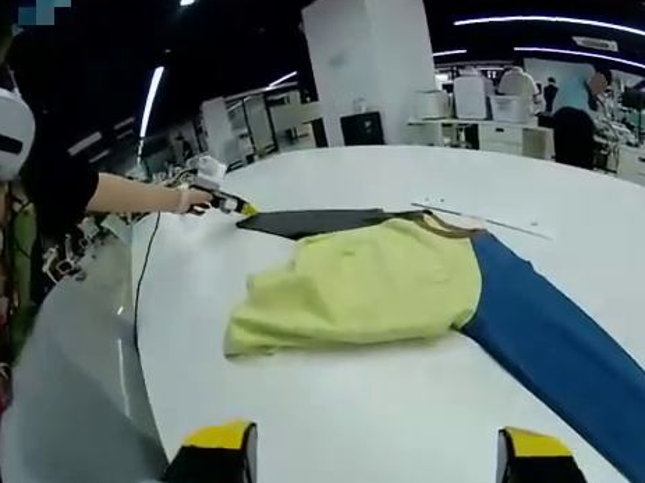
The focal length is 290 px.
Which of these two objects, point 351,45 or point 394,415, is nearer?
point 394,415

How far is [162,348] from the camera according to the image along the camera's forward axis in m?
0.37

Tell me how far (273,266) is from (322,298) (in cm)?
17.6

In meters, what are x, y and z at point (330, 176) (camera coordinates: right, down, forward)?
(0.024, -0.224, 0.989)

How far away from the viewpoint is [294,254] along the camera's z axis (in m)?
0.50

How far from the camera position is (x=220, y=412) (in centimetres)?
24.6

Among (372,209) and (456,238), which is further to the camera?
(372,209)

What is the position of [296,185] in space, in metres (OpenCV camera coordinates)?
(-0.092, -0.190, 0.986)

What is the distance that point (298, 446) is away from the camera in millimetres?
196

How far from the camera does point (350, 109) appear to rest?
9.625ft

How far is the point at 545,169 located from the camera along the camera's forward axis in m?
0.70

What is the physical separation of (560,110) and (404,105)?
5.429 feet

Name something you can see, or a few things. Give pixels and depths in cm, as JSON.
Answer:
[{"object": "thin pale strip", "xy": [475, 217], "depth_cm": 48.1}]

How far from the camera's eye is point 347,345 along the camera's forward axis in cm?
28.7

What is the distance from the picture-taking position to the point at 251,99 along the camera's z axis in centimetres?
540.8

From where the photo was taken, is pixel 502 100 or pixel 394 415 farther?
pixel 502 100

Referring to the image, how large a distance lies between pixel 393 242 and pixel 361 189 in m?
0.34

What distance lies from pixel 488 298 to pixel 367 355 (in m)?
0.15
